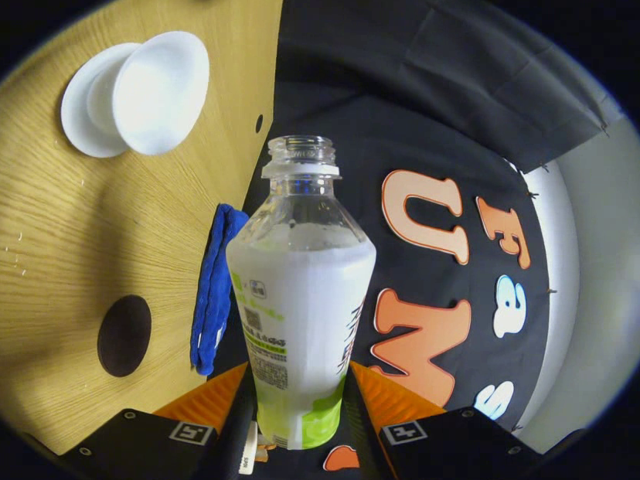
Operator: Which is closest to the camera between the spot at pixel (414, 307) and the bottle at (301, 295)?
1) the spot at pixel (414, 307) 2) the bottle at (301, 295)
Robot: 2
Operator: Which is closest to the camera between the spot at pixel (329, 273) and the spot at pixel (349, 100)?
1) the spot at pixel (349, 100) 2) the spot at pixel (329, 273)
Robot: 2
Operator: Which is closest to the camera between the spot at pixel (349, 392) and the spot at pixel (321, 85)?
1) the spot at pixel (321, 85) 2) the spot at pixel (349, 392)
Robot: 2
